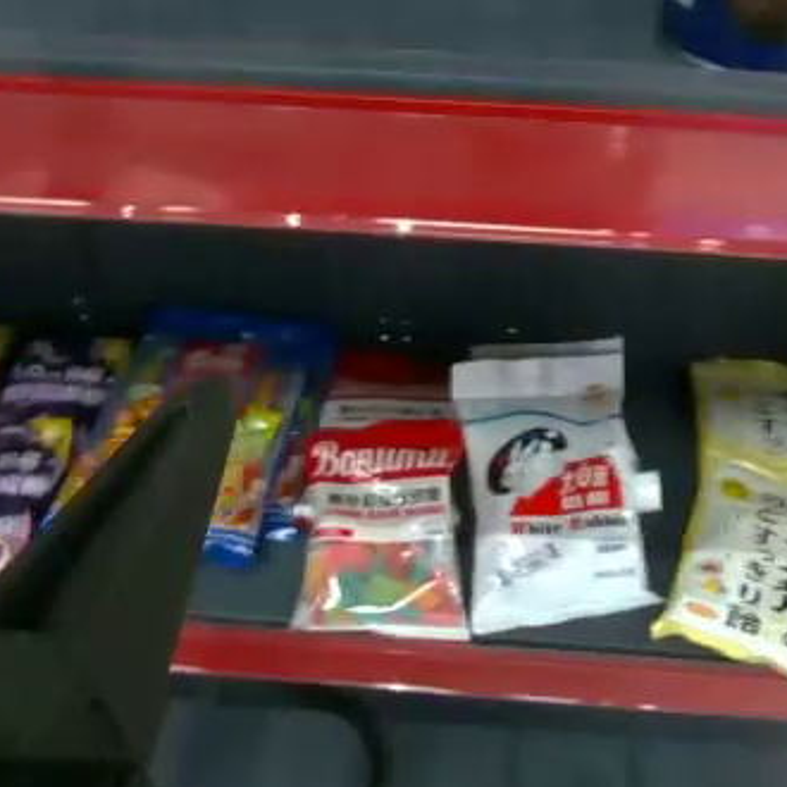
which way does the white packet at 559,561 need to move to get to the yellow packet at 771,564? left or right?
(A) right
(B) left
(A)
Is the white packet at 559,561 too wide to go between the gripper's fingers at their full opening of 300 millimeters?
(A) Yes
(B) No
(B)
